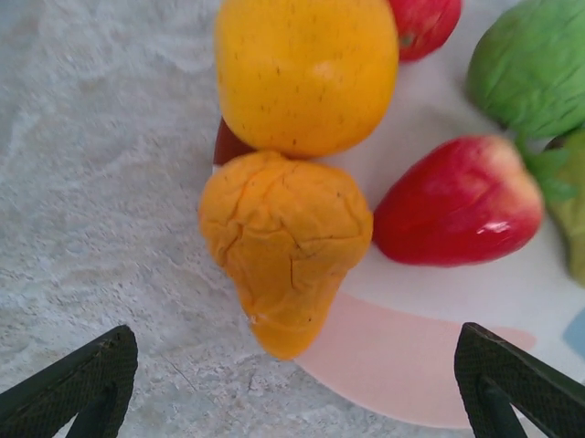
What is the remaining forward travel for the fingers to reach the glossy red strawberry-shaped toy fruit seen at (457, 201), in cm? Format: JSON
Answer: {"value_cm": 6.9}
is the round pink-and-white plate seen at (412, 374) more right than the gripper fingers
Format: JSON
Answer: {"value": true}
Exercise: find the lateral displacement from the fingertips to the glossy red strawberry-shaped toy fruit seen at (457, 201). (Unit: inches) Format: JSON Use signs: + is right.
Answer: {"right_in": 2.7}
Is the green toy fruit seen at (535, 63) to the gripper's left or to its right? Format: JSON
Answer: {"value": "right"}
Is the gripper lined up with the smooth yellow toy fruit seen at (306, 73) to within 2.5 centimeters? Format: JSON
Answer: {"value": false}
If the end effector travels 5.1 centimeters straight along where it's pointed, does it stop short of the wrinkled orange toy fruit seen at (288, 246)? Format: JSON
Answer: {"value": false}
